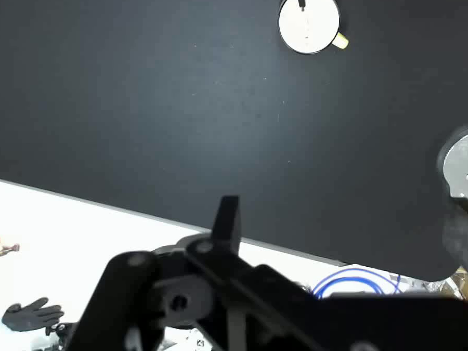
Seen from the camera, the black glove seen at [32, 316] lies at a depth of 0.935 m.
